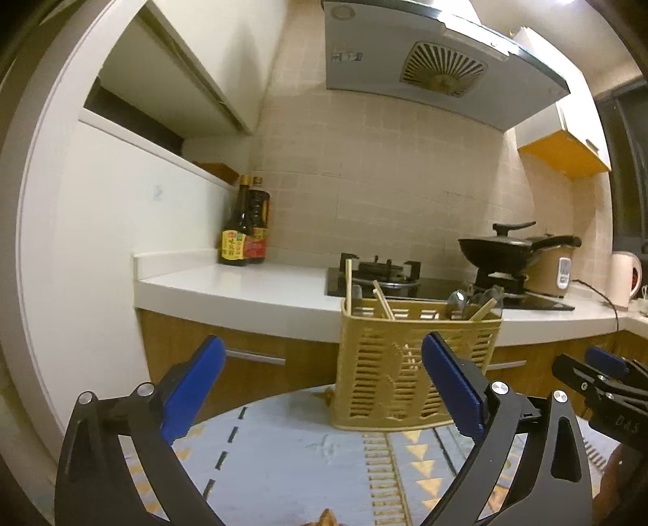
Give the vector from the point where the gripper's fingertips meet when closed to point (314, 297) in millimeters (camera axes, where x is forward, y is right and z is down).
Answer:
(288, -17, 12)

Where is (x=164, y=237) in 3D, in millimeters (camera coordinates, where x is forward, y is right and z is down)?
(439, -335, -66)

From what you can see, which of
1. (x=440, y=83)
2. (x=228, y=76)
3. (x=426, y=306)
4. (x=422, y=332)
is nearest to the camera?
(x=422, y=332)

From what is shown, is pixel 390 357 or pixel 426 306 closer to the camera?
pixel 390 357

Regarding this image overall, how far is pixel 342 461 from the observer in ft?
0.643

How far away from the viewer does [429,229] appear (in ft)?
3.004

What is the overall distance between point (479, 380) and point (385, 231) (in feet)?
2.903

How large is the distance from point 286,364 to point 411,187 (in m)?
0.811

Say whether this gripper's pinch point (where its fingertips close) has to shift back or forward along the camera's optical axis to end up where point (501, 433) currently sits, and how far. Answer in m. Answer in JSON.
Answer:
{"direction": "back", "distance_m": 0.086}

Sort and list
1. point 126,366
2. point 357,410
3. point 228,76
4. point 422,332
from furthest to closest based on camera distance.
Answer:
point 228,76, point 126,366, point 357,410, point 422,332

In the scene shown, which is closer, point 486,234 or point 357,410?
point 357,410

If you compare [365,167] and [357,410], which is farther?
[365,167]

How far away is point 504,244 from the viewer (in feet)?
1.849

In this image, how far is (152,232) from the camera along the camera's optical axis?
0.397 metres

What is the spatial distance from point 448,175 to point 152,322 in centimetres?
109.1

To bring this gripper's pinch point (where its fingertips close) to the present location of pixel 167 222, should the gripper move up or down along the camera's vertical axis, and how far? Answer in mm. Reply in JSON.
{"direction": "up", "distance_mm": 133}

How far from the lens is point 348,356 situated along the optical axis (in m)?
0.233

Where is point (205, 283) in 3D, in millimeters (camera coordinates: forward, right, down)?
(420, -220, 25)

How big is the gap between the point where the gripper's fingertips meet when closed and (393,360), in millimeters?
131

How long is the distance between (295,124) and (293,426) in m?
0.992

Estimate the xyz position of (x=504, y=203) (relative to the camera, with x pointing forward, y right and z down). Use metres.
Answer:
(0.897, 0.824, -0.300)

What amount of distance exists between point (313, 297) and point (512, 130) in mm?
1320

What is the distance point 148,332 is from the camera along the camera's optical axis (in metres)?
0.373

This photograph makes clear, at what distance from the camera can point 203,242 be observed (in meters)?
0.623

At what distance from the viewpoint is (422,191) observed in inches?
35.44

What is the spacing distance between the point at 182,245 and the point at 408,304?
504 mm

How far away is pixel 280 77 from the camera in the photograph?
2.795 ft
